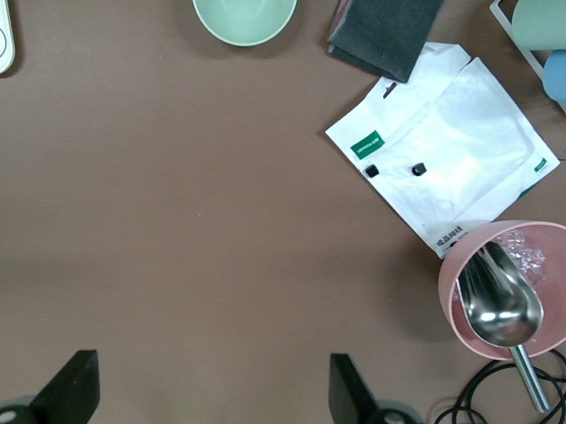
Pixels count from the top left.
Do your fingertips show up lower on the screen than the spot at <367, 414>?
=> No.
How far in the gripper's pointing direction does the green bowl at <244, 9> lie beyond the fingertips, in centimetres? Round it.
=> 35 centimetres.
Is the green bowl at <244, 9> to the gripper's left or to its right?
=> Hmm, right.
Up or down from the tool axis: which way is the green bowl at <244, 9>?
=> Move the gripper up.
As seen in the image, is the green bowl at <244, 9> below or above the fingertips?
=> In the image, the green bowl at <244, 9> is above the fingertips.
